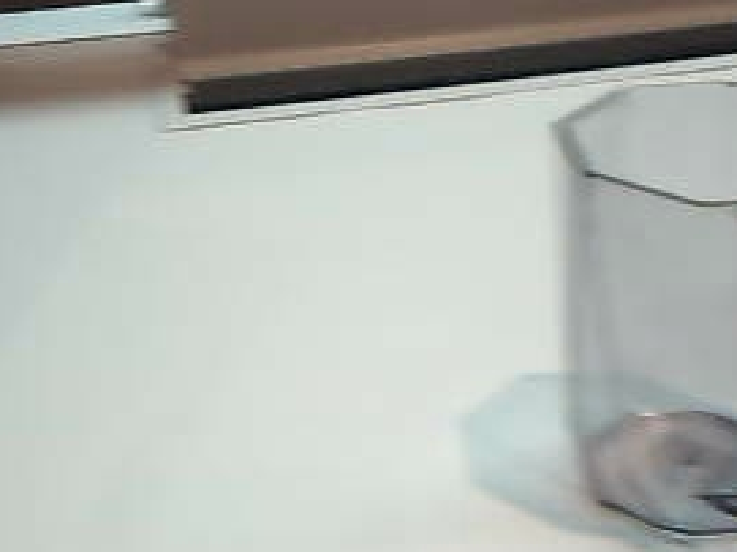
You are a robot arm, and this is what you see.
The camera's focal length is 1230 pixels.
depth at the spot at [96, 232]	20.0 inches
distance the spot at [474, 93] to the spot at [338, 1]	4.4 inches
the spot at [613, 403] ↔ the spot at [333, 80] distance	14.7 inches
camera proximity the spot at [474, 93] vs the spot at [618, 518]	the spot at [618, 518]
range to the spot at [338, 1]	27.2 inches
